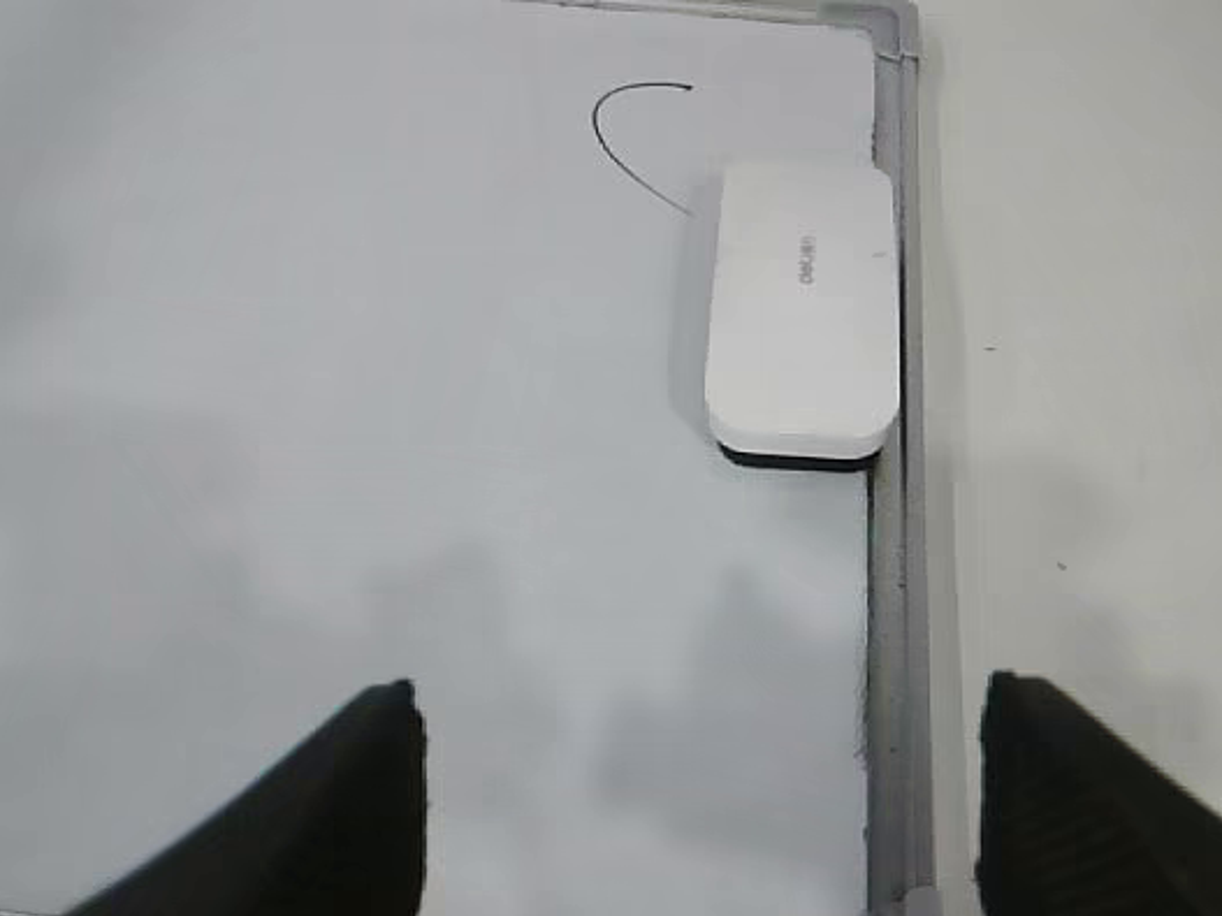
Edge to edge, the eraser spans 6.0 cm.
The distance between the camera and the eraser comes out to 37.3 cm.
